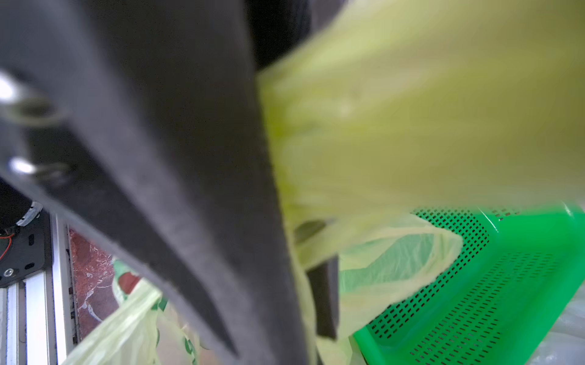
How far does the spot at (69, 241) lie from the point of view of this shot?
0.301 meters

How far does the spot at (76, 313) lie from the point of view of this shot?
0.269 meters

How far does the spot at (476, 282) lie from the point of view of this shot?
0.321 meters

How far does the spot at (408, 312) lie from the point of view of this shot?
0.302 meters

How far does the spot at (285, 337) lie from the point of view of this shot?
0.047 meters

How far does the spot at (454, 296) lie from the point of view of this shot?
0.316 meters

